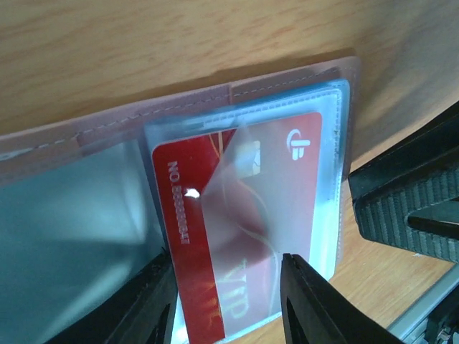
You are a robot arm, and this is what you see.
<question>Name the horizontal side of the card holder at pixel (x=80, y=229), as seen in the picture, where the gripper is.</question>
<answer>Right</answer>
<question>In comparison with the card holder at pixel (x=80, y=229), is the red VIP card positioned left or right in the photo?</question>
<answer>Right</answer>
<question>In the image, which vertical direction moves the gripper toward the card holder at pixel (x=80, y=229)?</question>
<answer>Up</answer>
